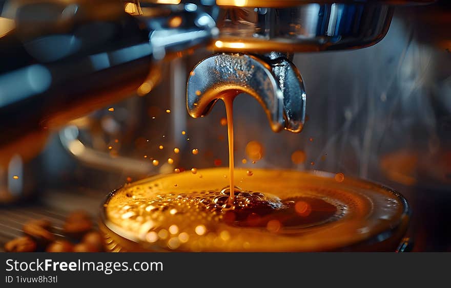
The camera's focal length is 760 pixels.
Query: Work out how long the golden brown liquid located at (254, 213) is. Answer in cm.
Result: 8.4 centimeters
